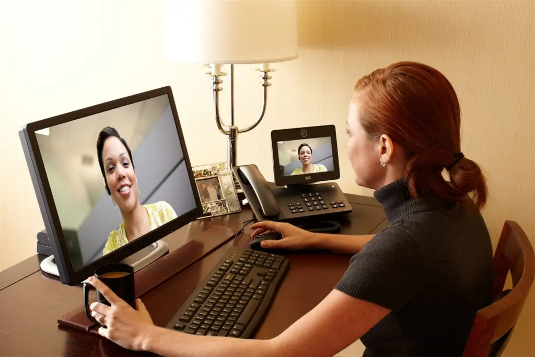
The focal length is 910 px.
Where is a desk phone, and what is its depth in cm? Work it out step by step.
Position in the image: (297, 177)
Endpoints: (254, 212), (336, 147)
Apparent span = sqrt((336 - 254)^2 + (212 - 147)^2) = 105 px
Actual span: about 28.3 cm
Depth = focal length * actual span / apparent span = 910 * 28.3 / 105 = 245.3 cm
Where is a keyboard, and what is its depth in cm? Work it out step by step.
Position in the image: (232, 295)
Endpoints: (185, 332), (281, 256)
Apparent span = sqrt((281 - 185)^2 + (332 - 256)^2) = 122 px
Actual span: about 26.2 cm
Depth = focal length * actual span / apparent span = 910 * 26.2 / 122 = 195.4 cm
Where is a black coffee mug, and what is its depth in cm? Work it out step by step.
Position in the image: (115, 284)
Endpoints: (85, 308), (133, 268)
Apparent span = sqrt((133 - 85)^2 + (308 - 268)^2) = 62 px
Actual span: about 12.6 cm
Depth = focal length * actual span / apparent span = 910 * 12.6 / 62 = 184.9 cm
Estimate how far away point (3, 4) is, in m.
3.121
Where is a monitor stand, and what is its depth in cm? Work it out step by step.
Position in the image: (131, 260)
Endpoints: (41, 268), (168, 252)
Apparent span = sqrt((168 - 41)^2 + (268 - 252)^2) = 128 px
Actual span: about 30.2 cm
Depth = focal length * actual span / apparent span = 910 * 30.2 / 128 = 214.7 cm
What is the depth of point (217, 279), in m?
2.001
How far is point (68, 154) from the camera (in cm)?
191.2
